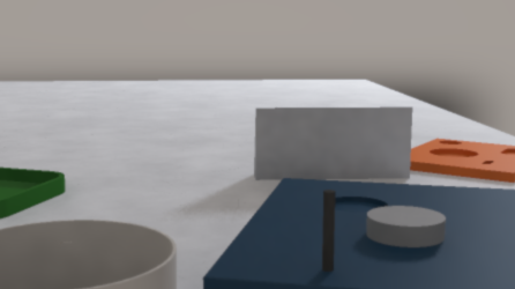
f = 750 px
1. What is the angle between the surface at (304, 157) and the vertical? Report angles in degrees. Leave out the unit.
0
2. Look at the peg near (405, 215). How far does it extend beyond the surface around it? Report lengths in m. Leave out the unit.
0.010
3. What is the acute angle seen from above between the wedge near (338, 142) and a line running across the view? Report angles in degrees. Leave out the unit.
4
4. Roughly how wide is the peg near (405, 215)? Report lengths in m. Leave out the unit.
0.037
